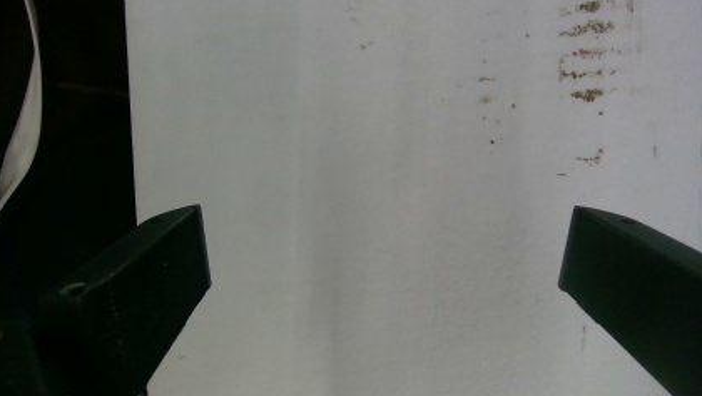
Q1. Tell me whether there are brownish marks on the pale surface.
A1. Yes, there are brownish marks on the pale surface.

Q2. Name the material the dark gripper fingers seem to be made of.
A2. Probably hard plastic

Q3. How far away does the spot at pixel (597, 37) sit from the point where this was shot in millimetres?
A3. 187

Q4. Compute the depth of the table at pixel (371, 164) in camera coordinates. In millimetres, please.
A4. 188

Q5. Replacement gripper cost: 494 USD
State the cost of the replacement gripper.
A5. 494 USD

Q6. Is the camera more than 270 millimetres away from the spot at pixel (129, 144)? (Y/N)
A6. N

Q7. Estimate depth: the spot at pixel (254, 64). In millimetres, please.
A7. 184

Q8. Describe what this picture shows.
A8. Two dark gripper fingers frame a pale, mostly empty surface with brownish marks near the upper right, beside a black area with a whitish strip on the left.

